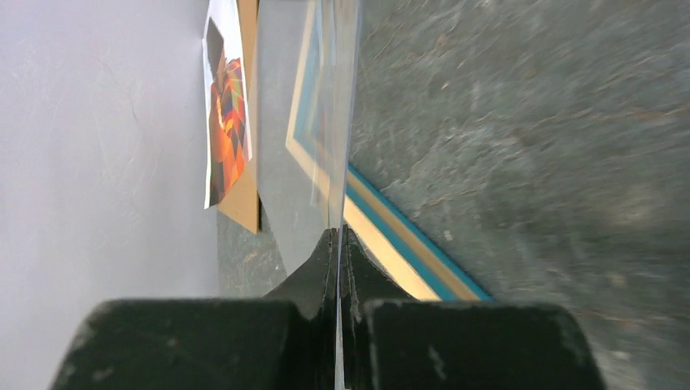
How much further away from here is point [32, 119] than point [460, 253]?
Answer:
0.470 metres
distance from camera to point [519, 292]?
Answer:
0.142 metres
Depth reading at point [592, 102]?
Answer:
0.117 metres
